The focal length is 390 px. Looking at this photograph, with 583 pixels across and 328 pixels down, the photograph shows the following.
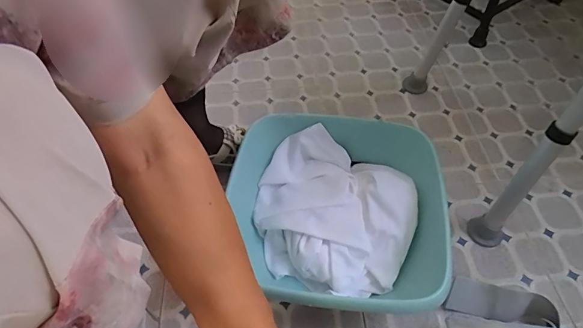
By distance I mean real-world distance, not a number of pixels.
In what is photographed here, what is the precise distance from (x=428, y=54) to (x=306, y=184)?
552 mm

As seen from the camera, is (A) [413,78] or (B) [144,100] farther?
(A) [413,78]

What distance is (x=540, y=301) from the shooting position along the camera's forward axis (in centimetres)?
55.6

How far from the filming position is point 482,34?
1037mm

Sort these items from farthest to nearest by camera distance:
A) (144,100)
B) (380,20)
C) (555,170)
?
(380,20), (555,170), (144,100)

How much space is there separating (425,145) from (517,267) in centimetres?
24.7

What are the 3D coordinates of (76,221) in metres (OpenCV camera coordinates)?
(-0.087, 0.023, 0.158)

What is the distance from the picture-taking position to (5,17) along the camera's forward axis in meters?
0.196

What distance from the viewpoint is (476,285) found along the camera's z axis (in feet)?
1.916

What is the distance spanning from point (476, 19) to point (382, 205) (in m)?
0.679

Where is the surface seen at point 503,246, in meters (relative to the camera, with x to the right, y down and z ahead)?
(0.356, 0.138, 0.655)

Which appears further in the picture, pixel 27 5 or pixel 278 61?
pixel 278 61

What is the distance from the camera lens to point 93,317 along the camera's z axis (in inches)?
7.13

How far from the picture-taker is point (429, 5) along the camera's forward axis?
1.134 m

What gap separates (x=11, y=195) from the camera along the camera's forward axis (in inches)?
5.31

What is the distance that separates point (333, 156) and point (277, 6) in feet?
0.887

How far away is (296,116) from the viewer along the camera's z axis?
68.8cm

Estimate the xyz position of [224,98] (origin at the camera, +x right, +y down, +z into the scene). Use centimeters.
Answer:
(-15.3, -15.0, 89.2)

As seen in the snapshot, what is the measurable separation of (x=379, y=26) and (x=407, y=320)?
2.597ft

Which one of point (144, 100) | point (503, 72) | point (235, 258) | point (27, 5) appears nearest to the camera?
point (27, 5)

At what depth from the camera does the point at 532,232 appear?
2.191 ft

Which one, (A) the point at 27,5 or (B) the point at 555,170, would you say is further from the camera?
(B) the point at 555,170

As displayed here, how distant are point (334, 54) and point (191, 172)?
75.7 centimetres
